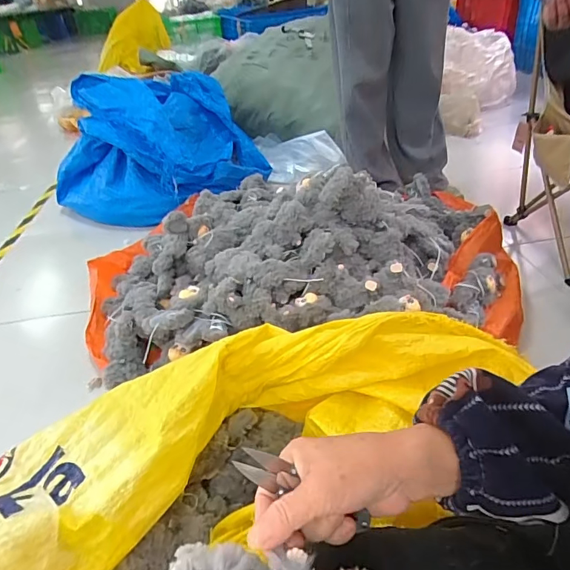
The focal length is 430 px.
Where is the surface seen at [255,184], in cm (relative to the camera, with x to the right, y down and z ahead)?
(-10.1, -35.2, 152.0)

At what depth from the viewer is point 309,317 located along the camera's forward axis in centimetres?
92.3

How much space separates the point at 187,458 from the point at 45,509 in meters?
0.171

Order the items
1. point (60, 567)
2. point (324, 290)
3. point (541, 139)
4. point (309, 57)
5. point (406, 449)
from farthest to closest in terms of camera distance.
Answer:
point (309, 57) > point (541, 139) > point (324, 290) > point (60, 567) > point (406, 449)

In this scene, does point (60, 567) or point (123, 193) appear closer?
point (60, 567)

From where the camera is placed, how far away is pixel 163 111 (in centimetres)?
162.5

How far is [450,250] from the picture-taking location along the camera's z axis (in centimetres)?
110.7

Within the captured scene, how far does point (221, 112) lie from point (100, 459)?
1.531 m

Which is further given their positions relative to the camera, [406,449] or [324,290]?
[324,290]

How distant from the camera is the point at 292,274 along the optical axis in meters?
0.954

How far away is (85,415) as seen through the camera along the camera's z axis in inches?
25.67

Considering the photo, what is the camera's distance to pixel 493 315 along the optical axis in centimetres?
99.1

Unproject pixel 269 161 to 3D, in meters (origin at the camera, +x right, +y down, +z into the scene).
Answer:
(-0.066, -0.548, 1.926)

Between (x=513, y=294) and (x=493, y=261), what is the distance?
94 mm

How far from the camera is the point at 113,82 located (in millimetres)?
1682

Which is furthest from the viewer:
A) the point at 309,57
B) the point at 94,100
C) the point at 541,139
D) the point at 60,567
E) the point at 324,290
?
the point at 309,57

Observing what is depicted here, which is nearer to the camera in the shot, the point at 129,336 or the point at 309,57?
the point at 129,336

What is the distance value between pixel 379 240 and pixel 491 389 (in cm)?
70.5

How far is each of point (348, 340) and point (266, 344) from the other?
0.138 m

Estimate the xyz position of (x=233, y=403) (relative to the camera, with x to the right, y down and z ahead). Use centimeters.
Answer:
(-8.0, 18.5, 68.3)

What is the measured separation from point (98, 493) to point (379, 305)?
59.6 centimetres

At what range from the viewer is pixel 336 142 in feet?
5.920

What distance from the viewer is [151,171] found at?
159.2cm
